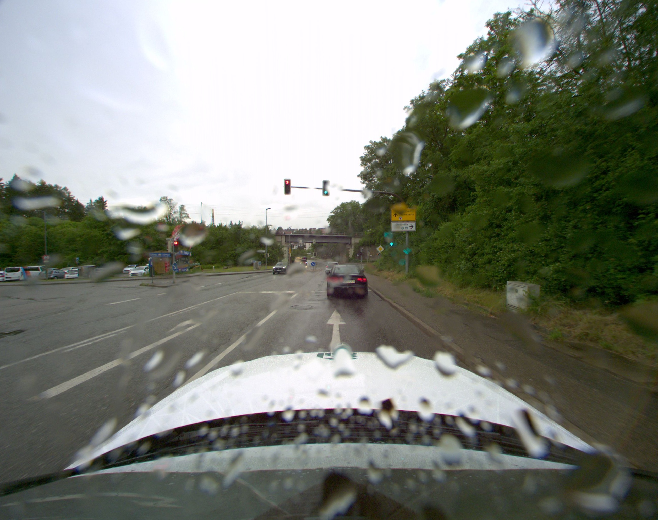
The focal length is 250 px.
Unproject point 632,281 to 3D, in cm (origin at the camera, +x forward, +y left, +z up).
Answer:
(433, -526, -40)

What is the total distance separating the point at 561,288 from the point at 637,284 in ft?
5.53

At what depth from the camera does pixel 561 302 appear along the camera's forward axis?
18.5ft

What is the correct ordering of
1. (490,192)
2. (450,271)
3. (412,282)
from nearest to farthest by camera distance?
(490,192) → (450,271) → (412,282)

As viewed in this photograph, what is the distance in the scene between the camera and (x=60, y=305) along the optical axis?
9710 millimetres

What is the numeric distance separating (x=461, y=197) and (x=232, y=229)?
59157 mm

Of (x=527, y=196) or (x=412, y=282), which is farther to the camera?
(x=412, y=282)

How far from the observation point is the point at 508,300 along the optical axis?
6.42 meters

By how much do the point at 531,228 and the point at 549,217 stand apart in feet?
1.51

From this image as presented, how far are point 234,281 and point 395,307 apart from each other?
1538 centimetres

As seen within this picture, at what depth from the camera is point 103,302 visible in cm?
1014

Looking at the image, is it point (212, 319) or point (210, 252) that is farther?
point (210, 252)

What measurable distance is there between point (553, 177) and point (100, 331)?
1119cm

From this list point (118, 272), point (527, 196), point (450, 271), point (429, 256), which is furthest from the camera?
point (118, 272)

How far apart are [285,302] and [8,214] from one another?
126435mm

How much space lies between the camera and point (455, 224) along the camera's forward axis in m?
12.7

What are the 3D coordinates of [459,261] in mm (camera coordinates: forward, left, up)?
(10522, -5372, -126)

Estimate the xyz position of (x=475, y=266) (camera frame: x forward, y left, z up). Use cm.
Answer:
(963, -555, -32)

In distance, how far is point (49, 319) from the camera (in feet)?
23.6

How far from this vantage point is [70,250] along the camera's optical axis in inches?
2031

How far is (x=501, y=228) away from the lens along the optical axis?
793cm

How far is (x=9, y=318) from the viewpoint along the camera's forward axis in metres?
7.61

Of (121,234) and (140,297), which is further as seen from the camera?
(121,234)
